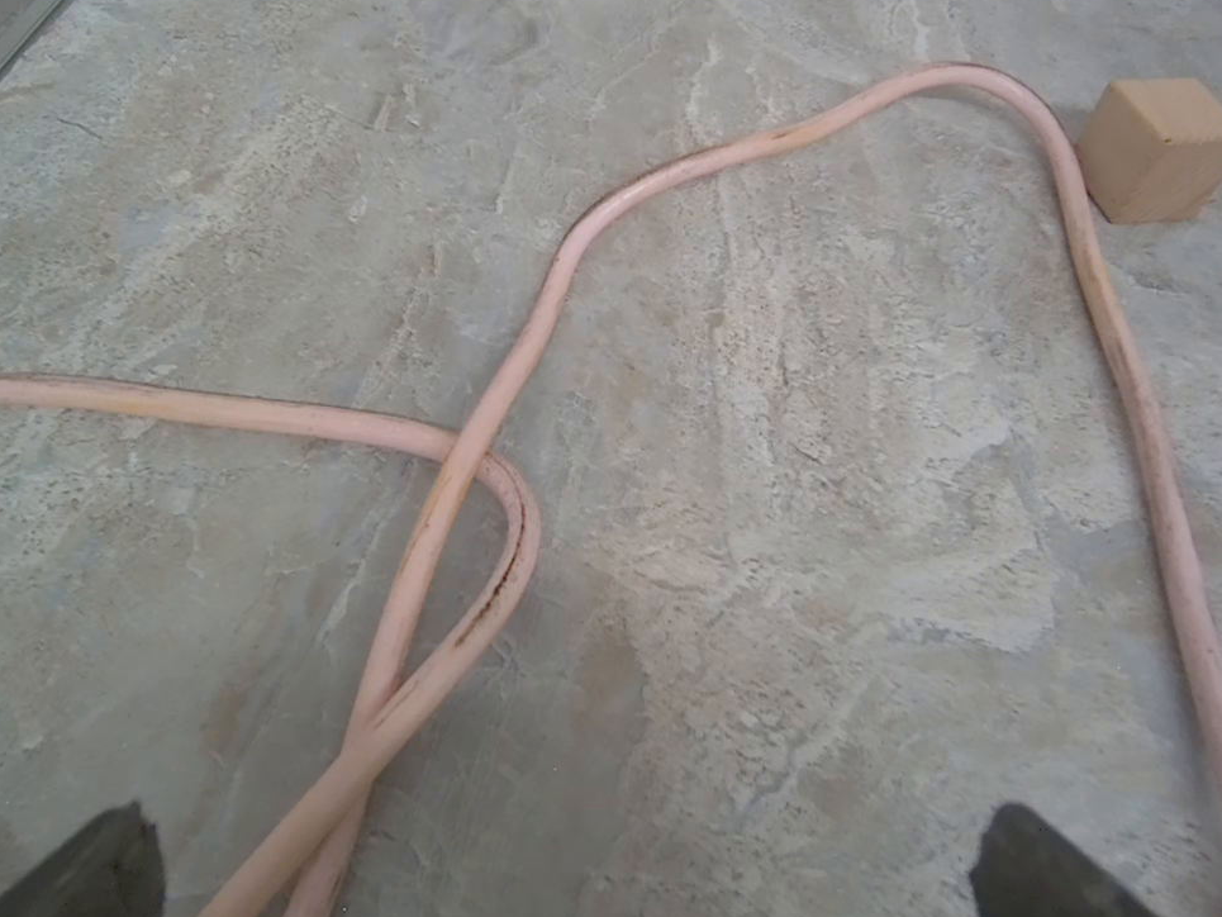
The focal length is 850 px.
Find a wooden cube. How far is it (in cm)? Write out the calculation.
Pixel: (1165, 147)
Opposite edges: (1095, 107), (1213, 195)
Apparent size = √((1213 − 1095)² + (195 − 107)²) = 147 px
Real size ≈ 4.2 cm
Depth = focal length × real size ÷ apparent size = 850 × 4.2 ÷ 147 = 24.3 cm
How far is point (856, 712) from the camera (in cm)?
16.4
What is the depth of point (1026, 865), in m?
0.08
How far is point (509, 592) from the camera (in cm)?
16.1
